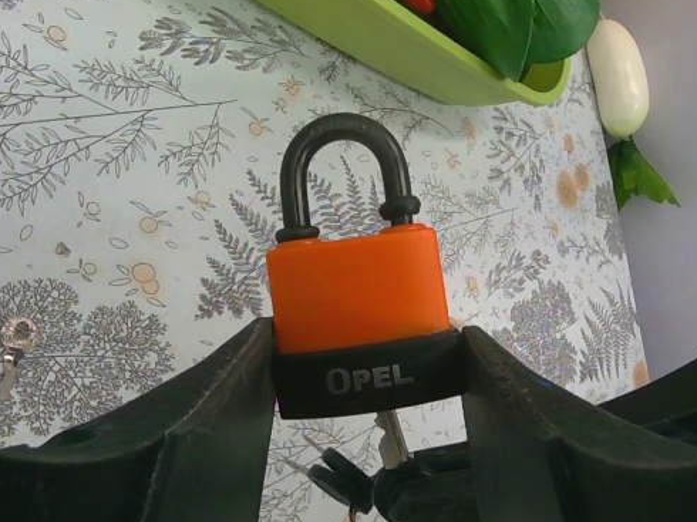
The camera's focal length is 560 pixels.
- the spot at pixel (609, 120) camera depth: 62 centimeters
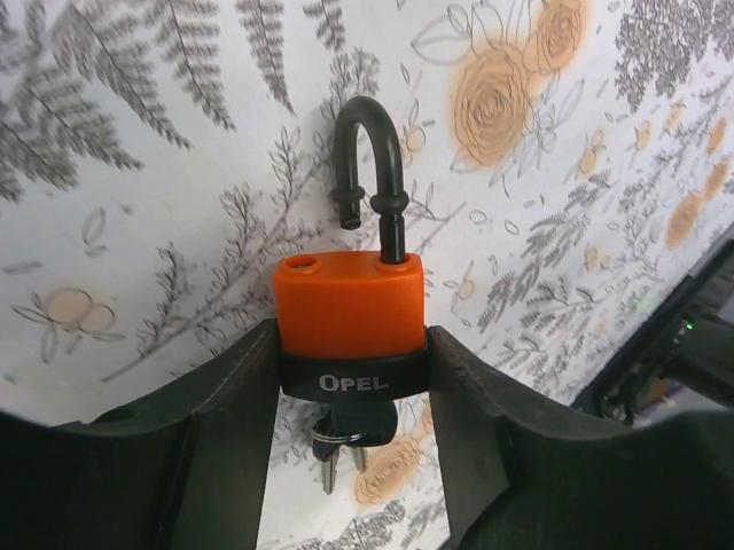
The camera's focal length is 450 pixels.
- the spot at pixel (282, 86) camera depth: 12 centimeters
